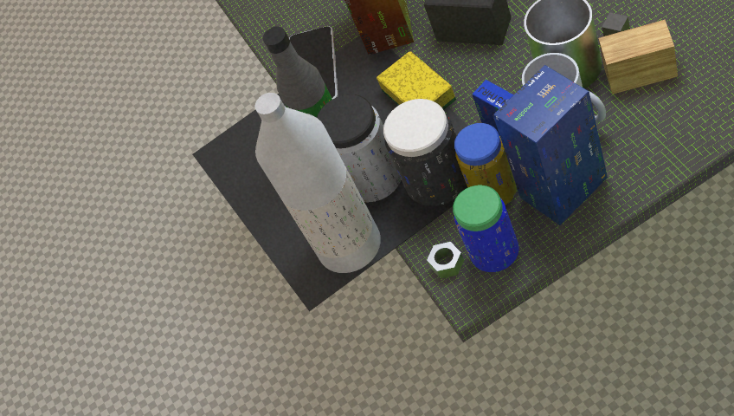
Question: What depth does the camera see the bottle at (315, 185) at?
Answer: 1.4 meters

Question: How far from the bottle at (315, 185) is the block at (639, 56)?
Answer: 0.5 meters

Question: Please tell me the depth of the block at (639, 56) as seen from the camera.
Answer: 1.5 meters

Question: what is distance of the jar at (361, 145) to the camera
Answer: 1.5 meters

